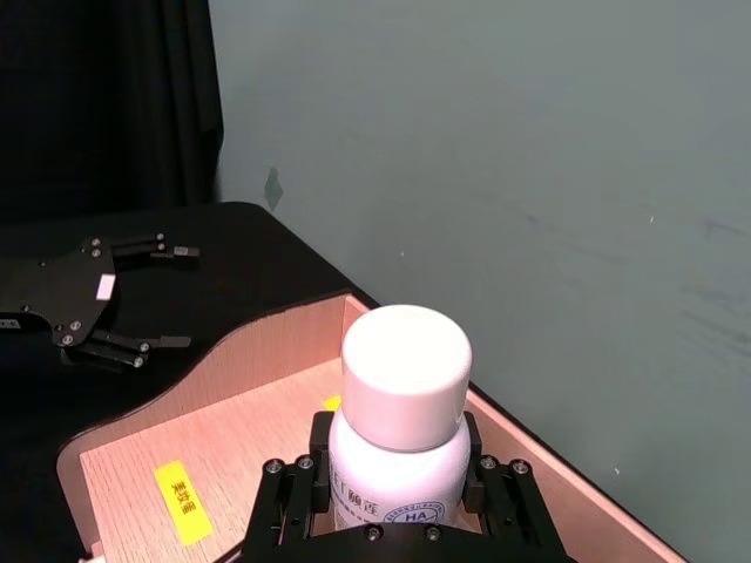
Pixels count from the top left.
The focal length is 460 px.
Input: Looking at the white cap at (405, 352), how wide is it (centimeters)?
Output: About 3.2 cm.
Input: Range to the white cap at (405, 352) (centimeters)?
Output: About 12.0 cm.
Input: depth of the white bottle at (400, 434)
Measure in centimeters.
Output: About 11.6 cm.
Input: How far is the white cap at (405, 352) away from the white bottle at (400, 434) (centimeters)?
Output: About 2.1 cm.
